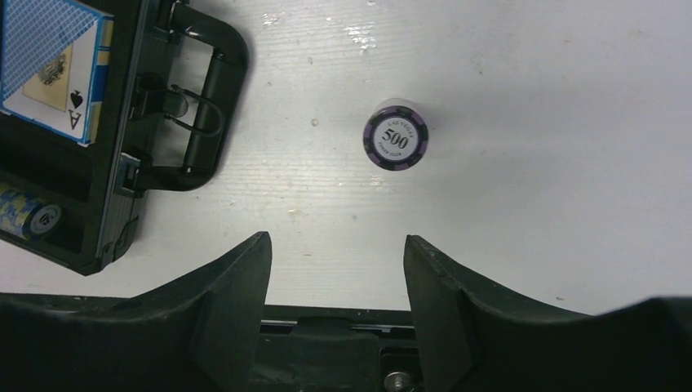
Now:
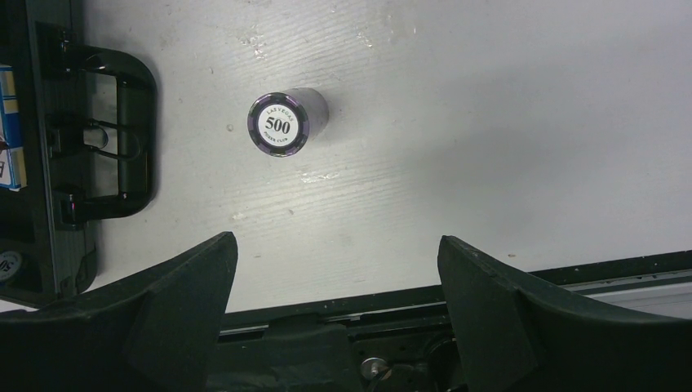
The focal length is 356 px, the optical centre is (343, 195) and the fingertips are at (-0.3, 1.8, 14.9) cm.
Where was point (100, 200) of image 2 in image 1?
[164, 170]
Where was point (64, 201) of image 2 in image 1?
[130, 165]
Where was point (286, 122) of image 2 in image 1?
[405, 137]
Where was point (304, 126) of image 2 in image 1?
[422, 145]
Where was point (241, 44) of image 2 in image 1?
[349, 41]
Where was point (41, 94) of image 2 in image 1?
[137, 52]
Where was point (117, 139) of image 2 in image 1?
[197, 111]
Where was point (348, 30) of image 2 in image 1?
[463, 53]
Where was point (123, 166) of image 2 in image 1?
[195, 139]
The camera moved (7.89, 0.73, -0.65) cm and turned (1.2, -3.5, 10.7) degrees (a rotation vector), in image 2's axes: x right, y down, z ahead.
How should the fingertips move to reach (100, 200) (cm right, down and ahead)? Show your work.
In image 1: (164, 170)
Lens distortion: small
Corrected for the turn = (164, 170) rotated by (-1.2, 3.5, -10.7) degrees = (190, 209)
Parallax in x = 190 - 100 = 90 px
Pixels from centre = 190 - 343 = -153 px
Depth = (focal length * move right - pixels from centre * move ahead) / parallax = (356 * 7.89 - (-153) * (-0.65)) / 90 = (2808.84 - 99.45) / 90 = 2709.39 / 90 = 30.1 cm
Right of the camera ~ -20.8 cm
Down from the camera ~ 0.4 cm
Offset = (right, down, depth) - fingertips = (-20.8, 0.4, 30.1) - (-0.3, 1.8, 14.9) = (-20.5, -1.4, 15.2) cm
Between the fingers? no
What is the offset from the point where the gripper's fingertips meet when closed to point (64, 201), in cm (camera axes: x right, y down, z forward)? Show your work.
In image 1: (130, 165)
Lens distortion: small
Corrected for the turn = (130, 165) rotated by (-1.2, 3.5, -10.7) degrees = (157, 210)
Parallax in x = 157 - 64 = 93 px
Pixels from centre = 157 - 343 = -186 px
Depth = (focal length * move right - pixels from centre * move ahead) / parallax = (356 * 7.89 - (-186) * (-0.65)) / 93 = (2808.84 - 120.9) / 93 = 2687.94 / 93 = 28.9 cm
Right of the camera ~ -23.0 cm
Down from the camera ~ 0.5 cm
Offset = (right, down, depth) - fingertips = (-23.0, 0.5, 28.9) - (-0.3, 1.8, 14.9) = (-22.7, -1.3, 14.0) cm
Between the fingers? no
